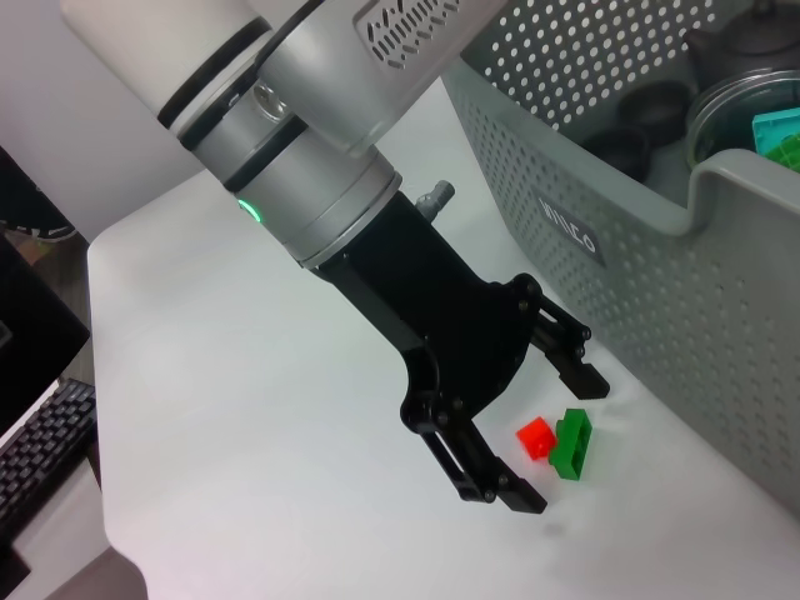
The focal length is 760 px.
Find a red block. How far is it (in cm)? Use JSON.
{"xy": [534, 439], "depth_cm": 36.7}
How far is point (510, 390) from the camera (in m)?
0.413
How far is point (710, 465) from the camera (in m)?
0.339
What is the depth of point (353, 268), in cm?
26.2
